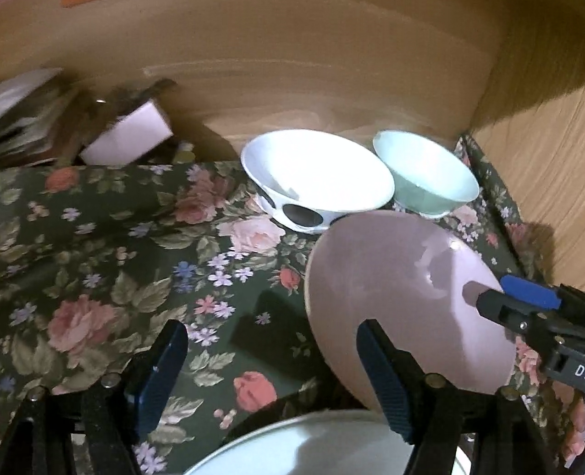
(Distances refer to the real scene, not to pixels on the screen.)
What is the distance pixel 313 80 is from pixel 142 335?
0.935ft

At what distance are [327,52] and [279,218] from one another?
0.182 m

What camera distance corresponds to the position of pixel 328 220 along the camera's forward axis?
0.217m

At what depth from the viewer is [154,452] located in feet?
0.373

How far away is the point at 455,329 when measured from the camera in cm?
17.5

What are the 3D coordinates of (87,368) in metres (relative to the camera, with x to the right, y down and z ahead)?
(-0.136, 0.087, 0.136)

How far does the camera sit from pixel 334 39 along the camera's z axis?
233mm

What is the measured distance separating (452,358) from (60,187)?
28.4 centimetres

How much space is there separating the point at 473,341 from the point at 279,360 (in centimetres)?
14.0

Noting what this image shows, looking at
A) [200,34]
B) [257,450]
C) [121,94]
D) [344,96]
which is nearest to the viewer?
[257,450]

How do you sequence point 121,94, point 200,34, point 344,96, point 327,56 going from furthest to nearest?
1. point 344,96
2. point 327,56
3. point 200,34
4. point 121,94

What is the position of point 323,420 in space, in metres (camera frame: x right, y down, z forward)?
(0.018, 0.092, 0.120)

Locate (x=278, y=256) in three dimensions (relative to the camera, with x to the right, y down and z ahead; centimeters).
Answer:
(-1.1, 1.5, 22.8)

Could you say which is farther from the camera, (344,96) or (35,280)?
(344,96)

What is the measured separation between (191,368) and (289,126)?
0.262m

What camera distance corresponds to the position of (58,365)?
12.9 cm

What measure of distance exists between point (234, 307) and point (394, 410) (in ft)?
0.462

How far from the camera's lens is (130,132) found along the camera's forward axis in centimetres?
17.4

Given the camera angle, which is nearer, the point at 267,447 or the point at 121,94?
the point at 267,447

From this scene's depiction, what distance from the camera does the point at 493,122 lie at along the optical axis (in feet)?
1.033

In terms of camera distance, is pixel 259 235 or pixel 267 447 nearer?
pixel 267 447

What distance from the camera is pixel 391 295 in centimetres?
19.8

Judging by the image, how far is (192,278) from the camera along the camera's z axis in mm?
198
